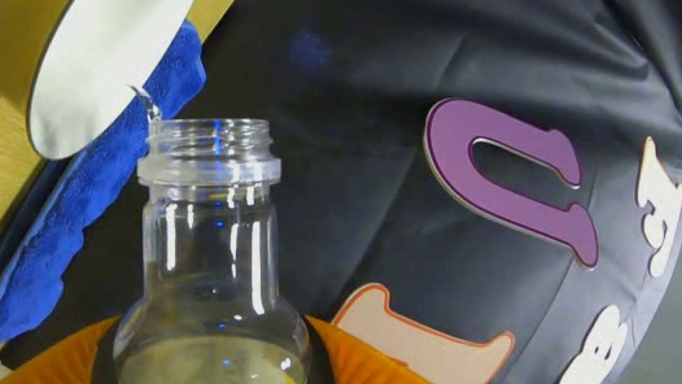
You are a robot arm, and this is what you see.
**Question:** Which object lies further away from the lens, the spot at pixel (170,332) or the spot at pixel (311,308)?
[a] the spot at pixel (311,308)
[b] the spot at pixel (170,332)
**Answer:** [a]

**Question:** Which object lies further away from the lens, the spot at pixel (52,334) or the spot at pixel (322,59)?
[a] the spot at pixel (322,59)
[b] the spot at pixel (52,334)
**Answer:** [a]

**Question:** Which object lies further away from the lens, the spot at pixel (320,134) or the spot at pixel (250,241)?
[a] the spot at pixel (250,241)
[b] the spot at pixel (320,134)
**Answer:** [b]

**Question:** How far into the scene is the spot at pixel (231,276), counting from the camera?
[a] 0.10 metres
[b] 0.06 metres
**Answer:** [a]

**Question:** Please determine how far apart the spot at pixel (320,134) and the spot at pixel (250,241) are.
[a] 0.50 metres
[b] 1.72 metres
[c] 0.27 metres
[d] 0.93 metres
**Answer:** [a]

